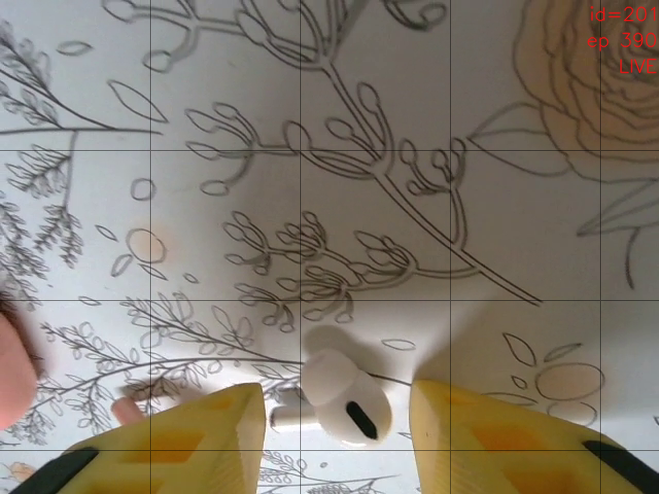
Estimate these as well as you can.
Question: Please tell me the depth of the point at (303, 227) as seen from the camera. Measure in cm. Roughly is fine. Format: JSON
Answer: {"value_cm": 8}

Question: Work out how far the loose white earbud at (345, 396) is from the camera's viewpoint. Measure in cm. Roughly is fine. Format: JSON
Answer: {"value_cm": 8}

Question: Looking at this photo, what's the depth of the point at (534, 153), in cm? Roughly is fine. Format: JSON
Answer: {"value_cm": 6}

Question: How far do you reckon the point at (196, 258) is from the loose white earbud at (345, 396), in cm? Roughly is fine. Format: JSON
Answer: {"value_cm": 4}

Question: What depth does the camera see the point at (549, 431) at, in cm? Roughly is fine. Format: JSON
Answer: {"value_cm": 7}

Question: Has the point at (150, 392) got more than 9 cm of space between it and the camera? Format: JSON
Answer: {"value": true}

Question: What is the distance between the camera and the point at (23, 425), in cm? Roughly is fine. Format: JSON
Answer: {"value_cm": 14}

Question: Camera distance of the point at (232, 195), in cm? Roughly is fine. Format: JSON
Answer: {"value_cm": 8}

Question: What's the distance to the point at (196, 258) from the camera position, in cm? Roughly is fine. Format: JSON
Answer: {"value_cm": 9}

